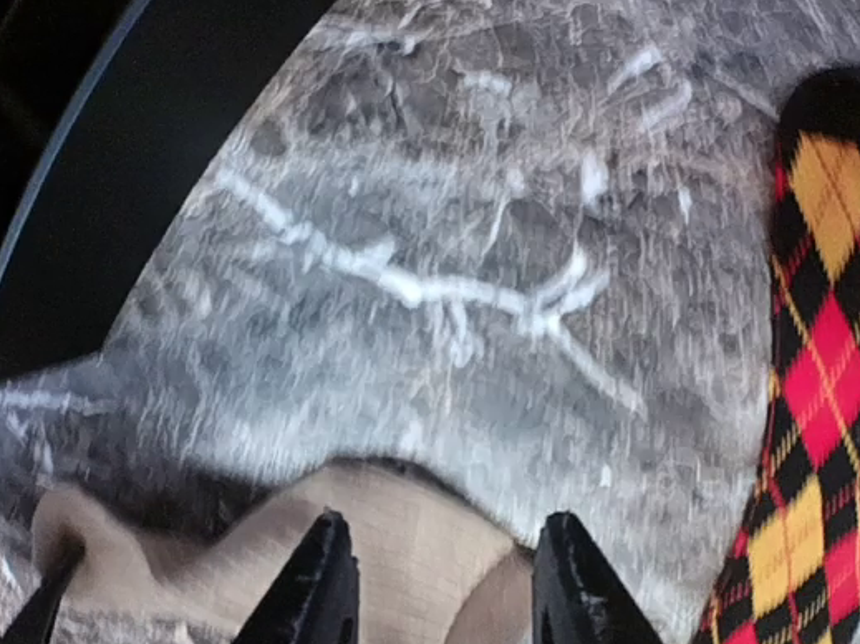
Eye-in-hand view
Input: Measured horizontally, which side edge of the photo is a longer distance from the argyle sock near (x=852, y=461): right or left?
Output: left
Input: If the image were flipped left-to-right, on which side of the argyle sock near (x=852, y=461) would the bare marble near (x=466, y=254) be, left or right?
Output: right
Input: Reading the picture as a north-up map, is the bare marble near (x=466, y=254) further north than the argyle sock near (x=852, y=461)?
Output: yes
